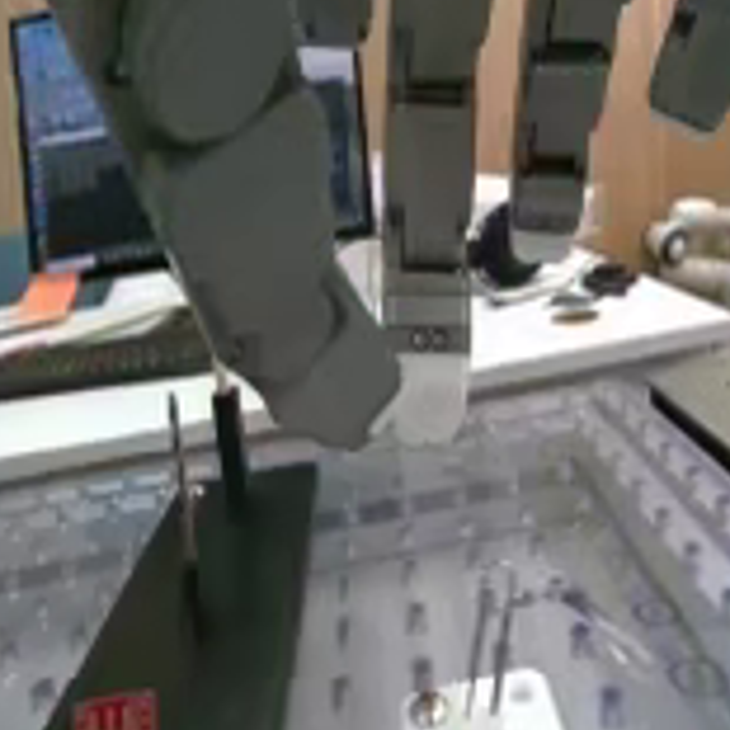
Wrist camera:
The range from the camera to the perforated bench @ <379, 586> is 24.0 centimeters.
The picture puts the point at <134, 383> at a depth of 81.9 centimeters.
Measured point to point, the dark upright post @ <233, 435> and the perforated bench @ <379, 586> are 9.1 centimeters apart.
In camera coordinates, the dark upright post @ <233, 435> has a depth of 29.4 centimeters.
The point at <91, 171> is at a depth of 102.1 centimeters.
